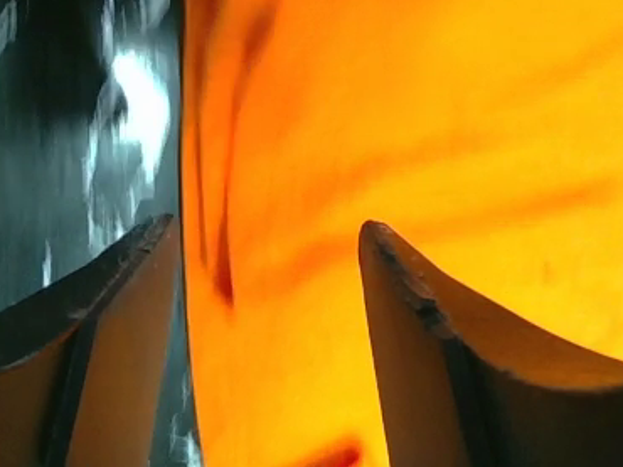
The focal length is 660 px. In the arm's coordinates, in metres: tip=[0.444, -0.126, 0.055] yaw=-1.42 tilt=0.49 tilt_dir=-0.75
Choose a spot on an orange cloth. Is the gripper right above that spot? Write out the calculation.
Orange cloth: at (571, 110)
Spot straight below the gripper: (217, 150)
Error right in the picture ≈ 0.122 m
Error up in the picture ≈ -0.009 m (as if seen from straight overhead; perspective puts the point's pixel above the landing spot)
Picture right, in the arm's axes = (cos(yaw), sin(yaw)) = (cos(-1.42), sin(-1.42)) = (0.150, -0.989)
Picture up, in the arm's axes = (-sin(yaw), cos(yaw)) = (0.989, 0.150)
Move = error right × picture right + error up × picture up = 0.122 × (0.150, -0.989) + (-0.009) × (0.989, 0.150) = (0.009, -0.122) m
Target = tip + move = (0.444, -0.126) + (0.009, -0.122) = (0.453, -0.248) m
Distance to move = √(0.009² + (-0.122)²) = 0.122 m
Lined up (within 0.02 m)? 0.122 ≥ 0.02, so no
